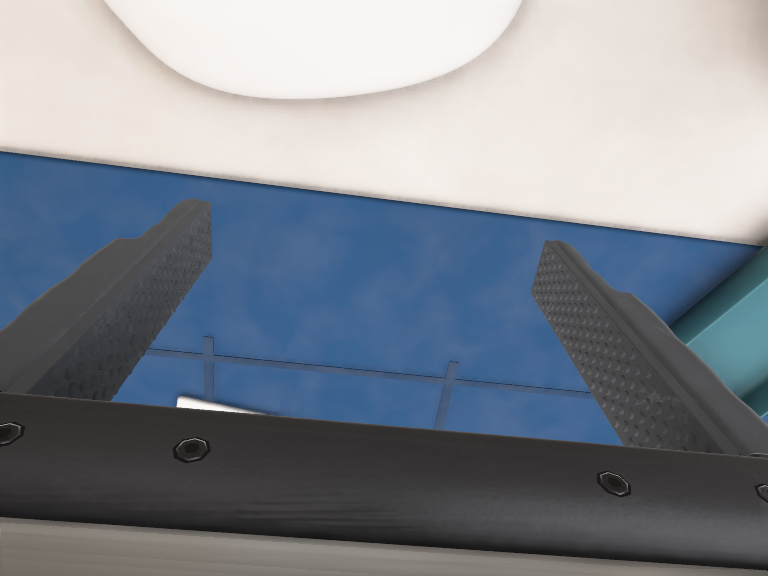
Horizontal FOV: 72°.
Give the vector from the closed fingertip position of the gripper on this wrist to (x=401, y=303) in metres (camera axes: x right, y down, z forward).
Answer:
(0.016, 0.028, 0.209)

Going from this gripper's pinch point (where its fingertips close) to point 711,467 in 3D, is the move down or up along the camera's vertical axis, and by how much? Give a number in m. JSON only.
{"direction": "down", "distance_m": 0.043}

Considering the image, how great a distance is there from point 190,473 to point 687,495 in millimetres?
68

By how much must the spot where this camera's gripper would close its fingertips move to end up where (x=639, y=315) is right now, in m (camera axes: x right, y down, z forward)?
(0.076, 0.023, -0.056)

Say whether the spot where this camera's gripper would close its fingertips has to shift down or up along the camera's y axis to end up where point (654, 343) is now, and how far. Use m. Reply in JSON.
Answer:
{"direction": "down", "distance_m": 0.030}

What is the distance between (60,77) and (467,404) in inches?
15.40

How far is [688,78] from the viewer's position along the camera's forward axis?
13.96 inches

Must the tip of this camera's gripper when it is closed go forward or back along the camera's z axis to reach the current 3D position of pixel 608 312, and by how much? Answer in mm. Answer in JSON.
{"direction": "back", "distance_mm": 55}

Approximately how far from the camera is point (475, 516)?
0.217ft

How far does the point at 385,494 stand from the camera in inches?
2.65

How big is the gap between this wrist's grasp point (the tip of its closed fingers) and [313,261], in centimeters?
19.8

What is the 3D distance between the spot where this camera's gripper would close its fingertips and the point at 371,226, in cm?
18.3

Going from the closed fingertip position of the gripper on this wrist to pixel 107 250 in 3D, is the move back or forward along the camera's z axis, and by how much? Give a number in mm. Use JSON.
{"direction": "back", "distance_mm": 61}

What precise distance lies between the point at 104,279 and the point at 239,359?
1.029 feet

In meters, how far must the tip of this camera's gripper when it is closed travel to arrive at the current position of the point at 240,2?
0.181

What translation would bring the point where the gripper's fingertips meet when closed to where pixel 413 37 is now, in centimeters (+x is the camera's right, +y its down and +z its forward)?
(2.0, -13.1, 9.9)

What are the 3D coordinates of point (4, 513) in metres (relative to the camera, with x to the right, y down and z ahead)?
(-0.043, 0.026, 0.060)

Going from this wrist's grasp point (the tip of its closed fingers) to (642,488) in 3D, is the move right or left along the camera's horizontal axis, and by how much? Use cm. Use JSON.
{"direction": "right", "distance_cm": 3.9}

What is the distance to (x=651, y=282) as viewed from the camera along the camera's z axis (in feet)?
1.355

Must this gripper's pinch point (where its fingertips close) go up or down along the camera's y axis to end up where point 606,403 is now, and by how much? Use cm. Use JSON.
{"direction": "down", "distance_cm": 4.8}
